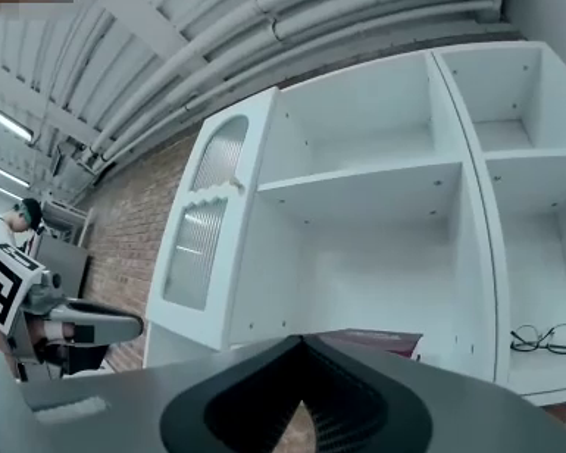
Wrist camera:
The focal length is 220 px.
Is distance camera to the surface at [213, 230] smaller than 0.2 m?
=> no
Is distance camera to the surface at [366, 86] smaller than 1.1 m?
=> yes
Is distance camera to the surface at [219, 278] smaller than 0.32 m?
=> no
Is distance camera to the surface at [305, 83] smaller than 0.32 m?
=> no
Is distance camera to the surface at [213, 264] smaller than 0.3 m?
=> no
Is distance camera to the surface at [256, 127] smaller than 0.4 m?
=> no
